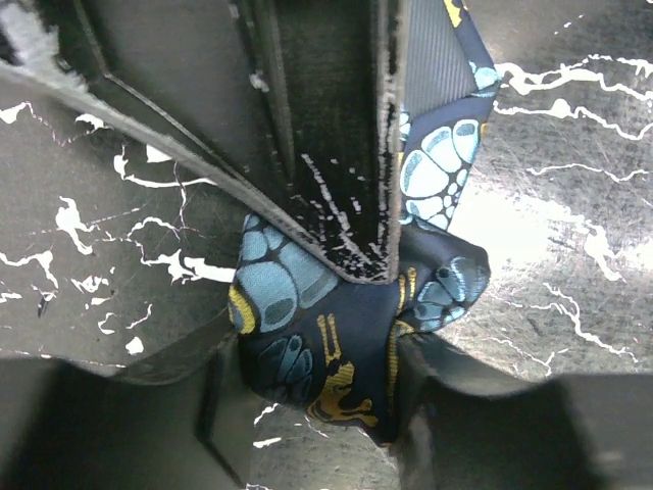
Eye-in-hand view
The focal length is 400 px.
Distance (the dark blue fabric necktie at (337, 337), the spot at (289, 94)):
0.062 m
the spot at (328, 54) camera range:
0.063 m
true distance the spot at (227, 395) to the spot at (350, 474):
0.087 m
farther of the dark blue fabric necktie at (337, 337) and the spot at (350, 474):
the spot at (350, 474)
the spot at (580, 115) depth (from camera):
0.157 m
distance the spot at (351, 182) to the spot at (580, 115):
0.128 m
the spot at (289, 94) camera depth:
0.069 m
